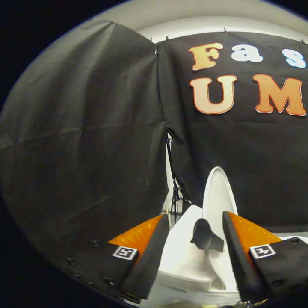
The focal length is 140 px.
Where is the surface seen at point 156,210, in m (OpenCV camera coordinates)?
(-0.007, 0.575, 1.159)

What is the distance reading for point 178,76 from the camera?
106.6cm

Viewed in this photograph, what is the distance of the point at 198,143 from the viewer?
1.123 metres

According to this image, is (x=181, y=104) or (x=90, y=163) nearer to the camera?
(x=90, y=163)

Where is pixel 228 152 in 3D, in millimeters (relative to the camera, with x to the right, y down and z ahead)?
(565, -21, 962)

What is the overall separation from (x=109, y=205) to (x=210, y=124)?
97.4cm

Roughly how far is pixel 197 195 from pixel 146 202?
0.581m

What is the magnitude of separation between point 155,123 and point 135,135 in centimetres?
25.5

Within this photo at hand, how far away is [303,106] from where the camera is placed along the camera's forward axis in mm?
512

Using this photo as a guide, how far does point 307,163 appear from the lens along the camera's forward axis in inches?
22.09

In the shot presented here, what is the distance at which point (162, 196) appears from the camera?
1238 mm

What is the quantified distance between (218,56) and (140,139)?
1030 millimetres

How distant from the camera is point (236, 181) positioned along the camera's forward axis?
97.7 centimetres

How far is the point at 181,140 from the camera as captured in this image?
1.234m

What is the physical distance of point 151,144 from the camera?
1.092m

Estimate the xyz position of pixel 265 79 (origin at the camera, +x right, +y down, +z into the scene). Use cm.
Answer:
(74.7, -67.4, 65.0)

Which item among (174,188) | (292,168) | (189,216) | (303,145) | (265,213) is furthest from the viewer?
(174,188)

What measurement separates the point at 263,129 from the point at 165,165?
890 millimetres

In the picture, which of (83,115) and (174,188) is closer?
(83,115)

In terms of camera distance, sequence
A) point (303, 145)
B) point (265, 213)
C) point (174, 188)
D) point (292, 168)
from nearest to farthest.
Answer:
point (303, 145), point (292, 168), point (265, 213), point (174, 188)

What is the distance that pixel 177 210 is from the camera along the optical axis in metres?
1.478

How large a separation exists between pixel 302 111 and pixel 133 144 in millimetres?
1259

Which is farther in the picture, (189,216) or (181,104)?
(181,104)
